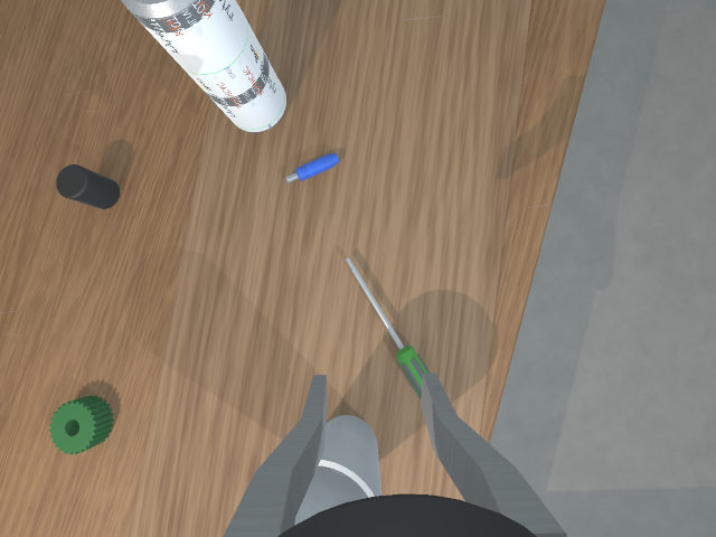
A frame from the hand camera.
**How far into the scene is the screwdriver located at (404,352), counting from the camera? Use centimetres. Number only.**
26.5

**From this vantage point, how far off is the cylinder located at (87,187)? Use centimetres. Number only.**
29.1

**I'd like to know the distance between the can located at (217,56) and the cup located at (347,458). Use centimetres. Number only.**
24.4

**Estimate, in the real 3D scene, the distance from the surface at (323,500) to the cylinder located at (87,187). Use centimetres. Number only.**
30.1

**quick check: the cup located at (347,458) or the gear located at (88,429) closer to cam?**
cup

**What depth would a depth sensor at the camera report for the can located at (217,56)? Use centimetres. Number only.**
21.7

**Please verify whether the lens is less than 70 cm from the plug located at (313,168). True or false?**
True

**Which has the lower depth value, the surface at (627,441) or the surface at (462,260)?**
surface at (462,260)

